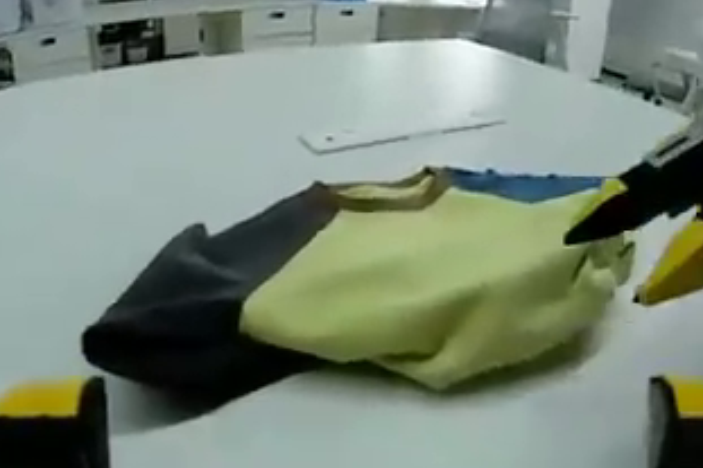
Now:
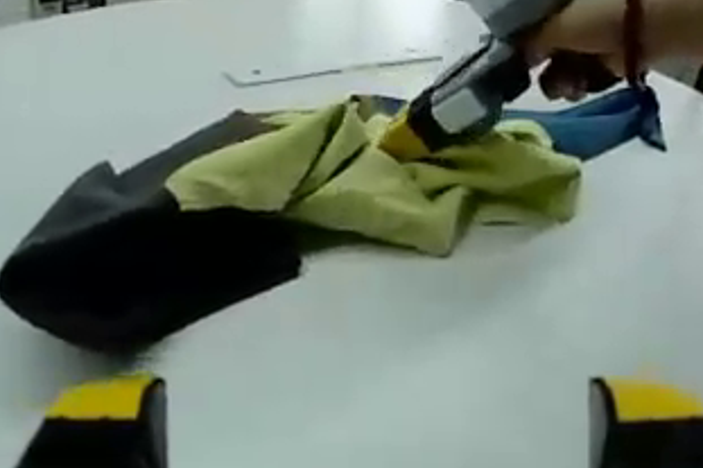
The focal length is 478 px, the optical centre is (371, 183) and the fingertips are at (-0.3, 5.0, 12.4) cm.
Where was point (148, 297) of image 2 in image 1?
[235, 364]
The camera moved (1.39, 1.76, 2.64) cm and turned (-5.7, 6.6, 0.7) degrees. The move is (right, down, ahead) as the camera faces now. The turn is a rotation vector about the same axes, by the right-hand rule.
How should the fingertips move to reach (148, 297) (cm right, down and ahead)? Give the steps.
In image 1: (235, 364)
Lens distortion: too large to triangulate
Depth ≈ 20.3 cm
Right of the camera ≈ -10.5 cm
Down from the camera ≈ 5.3 cm
From the fingertips = (right, down, depth) - fingertips = (-10.5, 5.3, 20.3) - (-0.3, 5.0, 12.4) = (-10.2, 0.3, 7.9) cm
Between the fingers? no
